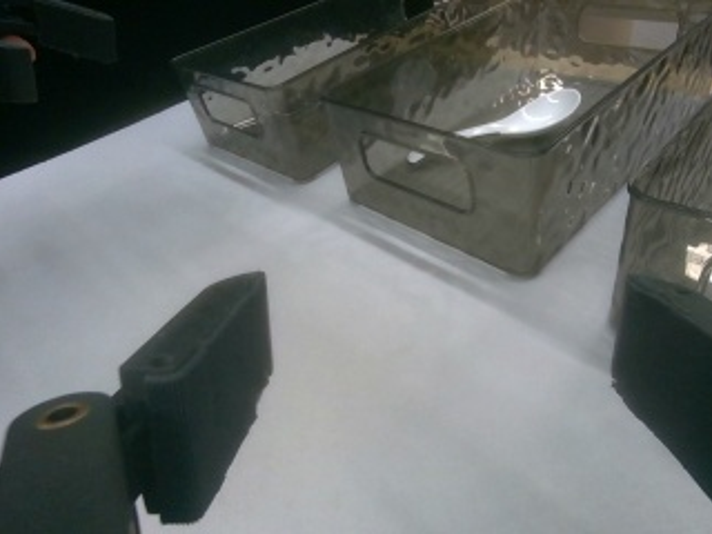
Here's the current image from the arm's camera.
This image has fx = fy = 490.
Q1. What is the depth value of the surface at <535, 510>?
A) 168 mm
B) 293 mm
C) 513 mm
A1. A) 168 mm

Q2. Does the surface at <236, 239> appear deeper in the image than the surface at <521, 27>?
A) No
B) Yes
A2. A) No

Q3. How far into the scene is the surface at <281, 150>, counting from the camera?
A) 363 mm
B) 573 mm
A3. A) 363 mm

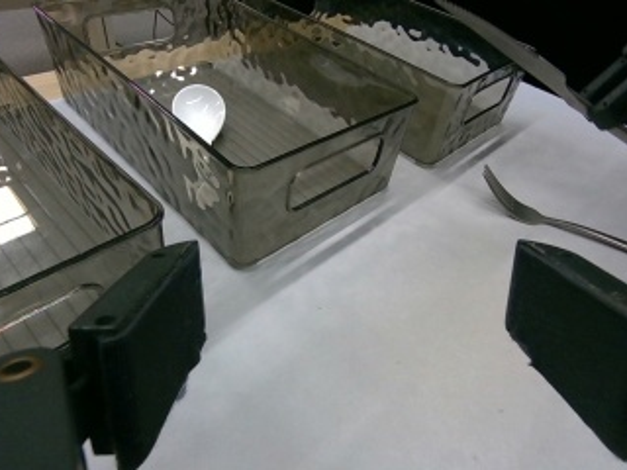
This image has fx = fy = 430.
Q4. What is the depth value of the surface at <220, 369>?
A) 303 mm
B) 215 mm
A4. B) 215 mm

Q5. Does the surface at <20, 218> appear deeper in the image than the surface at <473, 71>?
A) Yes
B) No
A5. B) No

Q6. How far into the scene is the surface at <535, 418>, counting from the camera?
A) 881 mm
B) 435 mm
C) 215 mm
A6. C) 215 mm

